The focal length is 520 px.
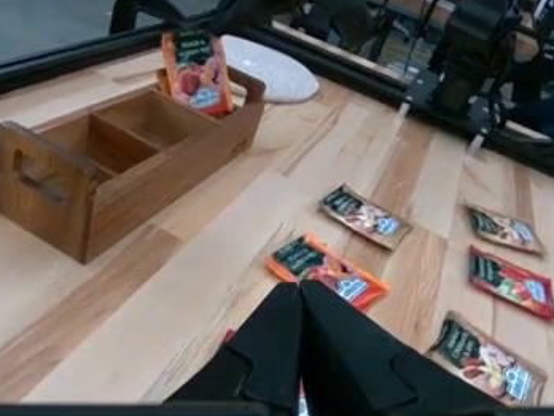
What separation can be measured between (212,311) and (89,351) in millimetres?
78

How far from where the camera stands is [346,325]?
83mm

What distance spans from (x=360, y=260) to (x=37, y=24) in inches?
114.57

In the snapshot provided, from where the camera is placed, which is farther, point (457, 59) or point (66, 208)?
point (457, 59)

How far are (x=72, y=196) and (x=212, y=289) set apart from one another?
0.103 m

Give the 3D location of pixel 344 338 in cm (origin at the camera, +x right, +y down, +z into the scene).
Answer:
(1.0, 2.0, 7.8)

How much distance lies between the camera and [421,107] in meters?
0.720

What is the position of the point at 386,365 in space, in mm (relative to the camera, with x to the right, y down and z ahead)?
(14, 21, 69)

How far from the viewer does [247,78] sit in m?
0.475

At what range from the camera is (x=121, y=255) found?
1.073 ft

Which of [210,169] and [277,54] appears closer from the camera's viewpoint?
[210,169]

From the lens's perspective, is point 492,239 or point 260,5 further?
point 492,239

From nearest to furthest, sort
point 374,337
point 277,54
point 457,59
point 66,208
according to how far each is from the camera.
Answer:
point 374,337 → point 66,208 → point 457,59 → point 277,54

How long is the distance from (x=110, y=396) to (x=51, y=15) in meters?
3.172

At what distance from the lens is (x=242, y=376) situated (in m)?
0.065

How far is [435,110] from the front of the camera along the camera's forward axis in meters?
0.718

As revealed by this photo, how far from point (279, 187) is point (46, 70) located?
251 mm

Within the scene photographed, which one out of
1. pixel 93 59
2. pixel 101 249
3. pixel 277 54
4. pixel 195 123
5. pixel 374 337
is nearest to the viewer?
pixel 374 337

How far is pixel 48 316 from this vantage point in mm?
271

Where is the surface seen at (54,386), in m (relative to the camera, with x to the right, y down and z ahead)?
(-0.106, 0.085, 0.240)

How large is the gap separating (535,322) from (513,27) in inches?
15.53

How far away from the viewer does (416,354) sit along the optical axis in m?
0.073

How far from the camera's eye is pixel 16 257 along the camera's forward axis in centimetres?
29.8
